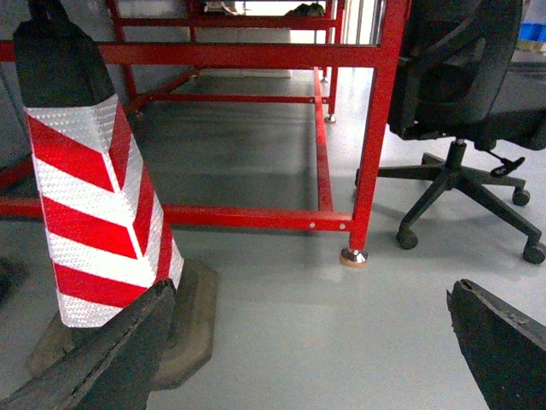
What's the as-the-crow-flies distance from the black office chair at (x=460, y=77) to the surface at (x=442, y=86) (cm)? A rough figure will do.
~5 cm

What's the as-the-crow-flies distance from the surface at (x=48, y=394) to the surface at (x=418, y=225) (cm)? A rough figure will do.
~121 cm

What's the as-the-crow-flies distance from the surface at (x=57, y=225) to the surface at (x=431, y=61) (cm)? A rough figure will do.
~92 cm

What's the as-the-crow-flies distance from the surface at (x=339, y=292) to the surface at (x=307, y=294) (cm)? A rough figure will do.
~8 cm

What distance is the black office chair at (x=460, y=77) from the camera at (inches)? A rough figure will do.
~34 in

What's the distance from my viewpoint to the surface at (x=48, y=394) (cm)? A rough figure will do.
~6 cm

